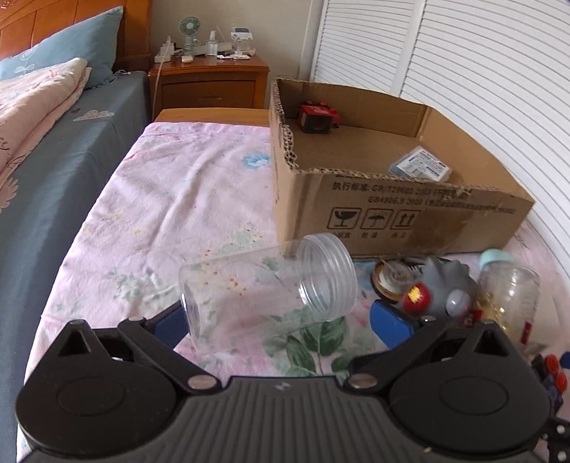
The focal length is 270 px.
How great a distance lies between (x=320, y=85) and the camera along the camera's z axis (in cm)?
33.2

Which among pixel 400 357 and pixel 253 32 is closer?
pixel 400 357

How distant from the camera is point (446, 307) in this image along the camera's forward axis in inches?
5.25

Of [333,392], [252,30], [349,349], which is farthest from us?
[252,30]

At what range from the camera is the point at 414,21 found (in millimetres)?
542

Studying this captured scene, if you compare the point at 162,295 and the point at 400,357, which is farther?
the point at 162,295

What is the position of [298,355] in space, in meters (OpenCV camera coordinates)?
(0.008, 0.074, 0.151)

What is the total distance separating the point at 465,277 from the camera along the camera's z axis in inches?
5.50

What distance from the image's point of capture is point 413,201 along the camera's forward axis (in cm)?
16.9

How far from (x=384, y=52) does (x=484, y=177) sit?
2.378 feet

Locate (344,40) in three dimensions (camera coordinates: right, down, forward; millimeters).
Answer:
(259, -838, 961)

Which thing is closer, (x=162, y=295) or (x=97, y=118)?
(x=162, y=295)

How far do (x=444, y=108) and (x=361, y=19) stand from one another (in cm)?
58.7

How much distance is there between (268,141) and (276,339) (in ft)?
0.806

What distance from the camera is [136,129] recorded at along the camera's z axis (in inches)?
30.12

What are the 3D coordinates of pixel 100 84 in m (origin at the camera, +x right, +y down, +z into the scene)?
(-0.684, -0.551, 0.733)

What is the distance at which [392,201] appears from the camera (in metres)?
0.166

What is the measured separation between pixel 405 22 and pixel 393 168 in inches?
27.61

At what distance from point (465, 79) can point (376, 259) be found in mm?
576

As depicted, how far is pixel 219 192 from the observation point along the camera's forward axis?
9.71 inches

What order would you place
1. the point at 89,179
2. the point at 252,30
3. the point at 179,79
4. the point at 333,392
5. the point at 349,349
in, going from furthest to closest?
the point at 252,30
the point at 179,79
the point at 89,179
the point at 349,349
the point at 333,392

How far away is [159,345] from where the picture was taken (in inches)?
2.90

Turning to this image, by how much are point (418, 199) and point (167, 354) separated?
16.9cm
